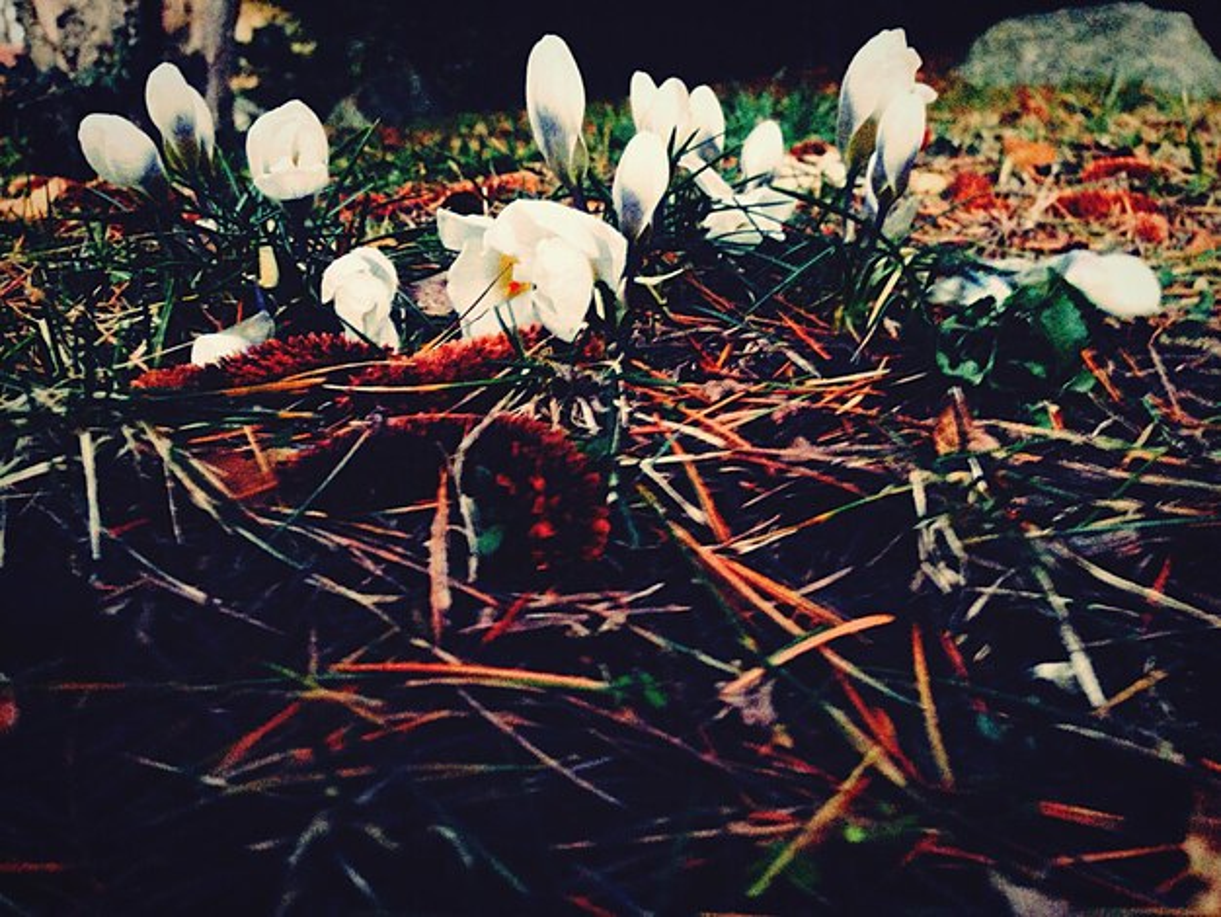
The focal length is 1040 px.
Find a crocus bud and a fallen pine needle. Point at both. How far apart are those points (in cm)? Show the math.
Crocus bud: at (556, 108), depth ≈ 28.8 cm
Fallen pine needle: at (804, 650), depth ≈ 21.5 cm
Gap across the image ≈ 14.6 cm
Depth gap = 28.8 - 21.5 = 7.3 cm
Straight-line distance = sqrt(gap across the image^2 + depth gap^2) = sqrt(14.6^2 + 7.3^2) = 16.3 cm
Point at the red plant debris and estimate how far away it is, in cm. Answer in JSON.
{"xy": [492, 477], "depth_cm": 23.5}
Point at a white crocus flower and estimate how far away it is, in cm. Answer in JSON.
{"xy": [529, 266], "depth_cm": 27.0}
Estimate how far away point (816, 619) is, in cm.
22.3
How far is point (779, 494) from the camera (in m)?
0.26
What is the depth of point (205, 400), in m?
0.26
